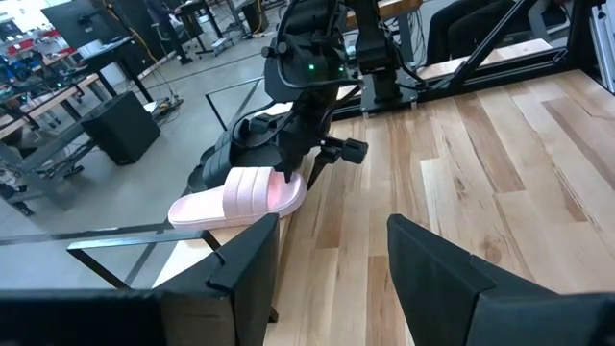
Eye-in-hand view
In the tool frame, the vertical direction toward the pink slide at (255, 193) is down.
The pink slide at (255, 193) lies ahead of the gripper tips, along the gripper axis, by 0.344 metres.
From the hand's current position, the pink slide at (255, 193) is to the left.
